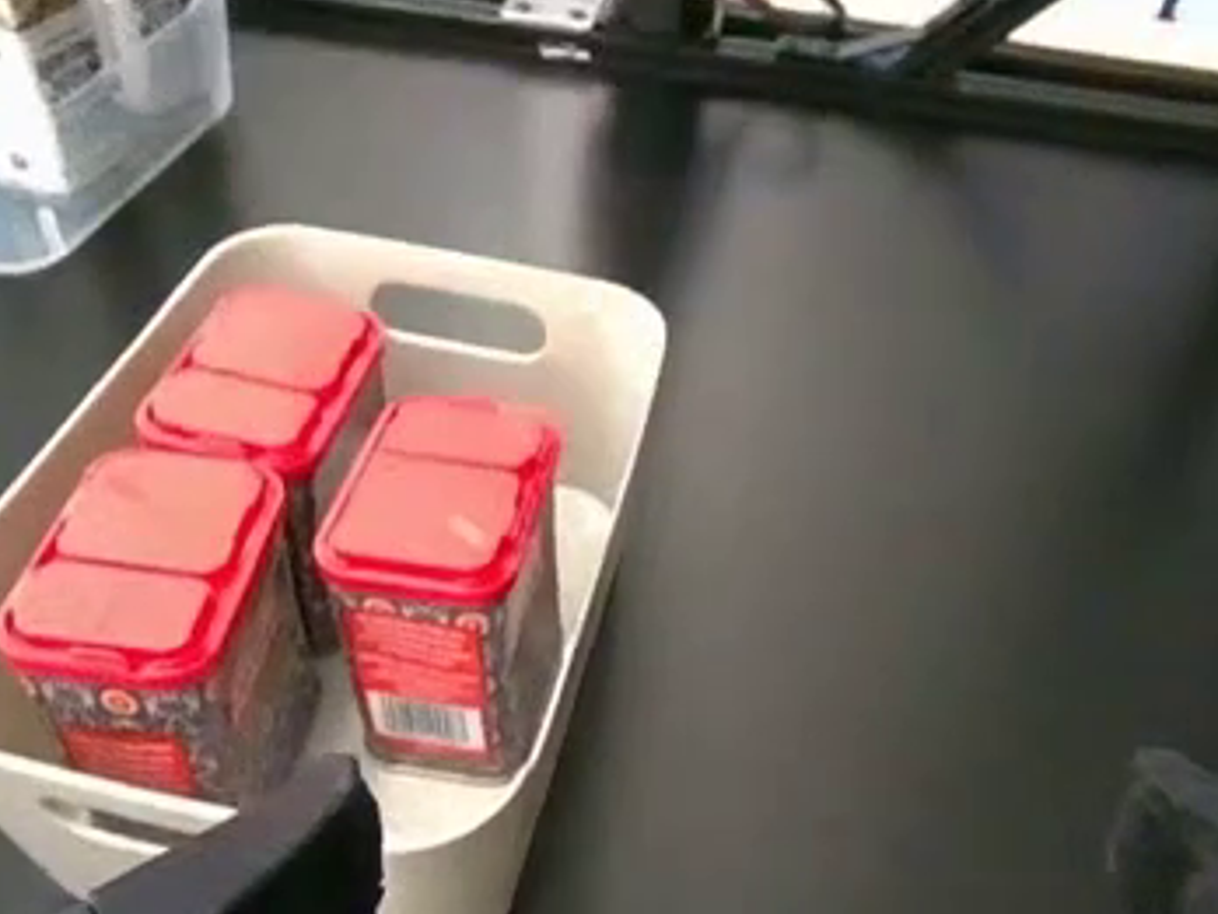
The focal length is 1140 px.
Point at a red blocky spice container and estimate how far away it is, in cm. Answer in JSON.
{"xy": [439, 569], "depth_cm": 25.8}
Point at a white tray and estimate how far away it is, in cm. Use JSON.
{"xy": [89, 828], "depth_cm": 24.4}
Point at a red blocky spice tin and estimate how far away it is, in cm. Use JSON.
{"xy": [267, 393], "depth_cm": 28.8}
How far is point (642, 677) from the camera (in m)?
0.35
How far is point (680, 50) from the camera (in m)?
0.61
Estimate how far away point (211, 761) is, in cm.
25.8
